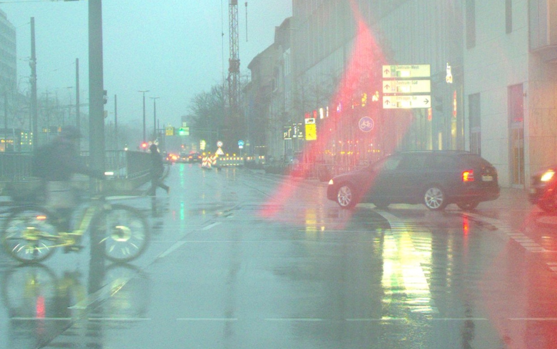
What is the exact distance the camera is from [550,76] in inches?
2001

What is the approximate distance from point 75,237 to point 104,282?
2.11ft

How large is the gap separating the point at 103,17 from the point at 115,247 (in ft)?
90.2

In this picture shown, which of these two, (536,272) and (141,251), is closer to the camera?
(141,251)

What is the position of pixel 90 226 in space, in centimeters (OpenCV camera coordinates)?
(-228, 62, 1862)

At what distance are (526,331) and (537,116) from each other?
7.77 metres

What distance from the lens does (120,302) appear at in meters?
18.9

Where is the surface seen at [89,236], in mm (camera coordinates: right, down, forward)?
(-2293, 752, 18688)

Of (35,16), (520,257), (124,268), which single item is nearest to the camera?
(124,268)

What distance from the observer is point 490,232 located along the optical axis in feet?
185

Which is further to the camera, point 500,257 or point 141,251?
point 500,257

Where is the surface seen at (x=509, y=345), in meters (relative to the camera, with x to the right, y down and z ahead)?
(8.37, 6.17, 56.07)

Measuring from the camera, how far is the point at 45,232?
61.3 ft

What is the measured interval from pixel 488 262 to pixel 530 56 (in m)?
8.25

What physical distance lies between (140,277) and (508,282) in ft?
127

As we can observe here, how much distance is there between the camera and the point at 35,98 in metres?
39.6

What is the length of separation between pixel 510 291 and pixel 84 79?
22406mm

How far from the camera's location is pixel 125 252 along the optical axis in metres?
18.8

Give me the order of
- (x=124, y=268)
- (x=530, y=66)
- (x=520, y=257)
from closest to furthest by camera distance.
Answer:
(x=124, y=268), (x=530, y=66), (x=520, y=257)

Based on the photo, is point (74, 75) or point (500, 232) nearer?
point (74, 75)

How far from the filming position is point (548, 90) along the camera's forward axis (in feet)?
167

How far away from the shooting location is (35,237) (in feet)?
61.4

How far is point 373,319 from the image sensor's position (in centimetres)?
5662
